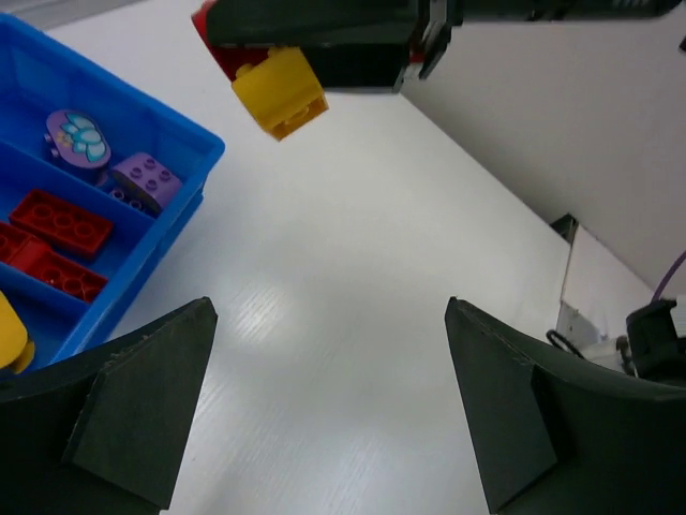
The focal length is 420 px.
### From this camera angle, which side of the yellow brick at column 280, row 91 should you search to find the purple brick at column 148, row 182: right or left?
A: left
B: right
A

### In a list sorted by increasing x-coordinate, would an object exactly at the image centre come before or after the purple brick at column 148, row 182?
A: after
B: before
A

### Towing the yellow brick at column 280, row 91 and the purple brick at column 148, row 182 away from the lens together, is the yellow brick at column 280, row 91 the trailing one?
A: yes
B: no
A

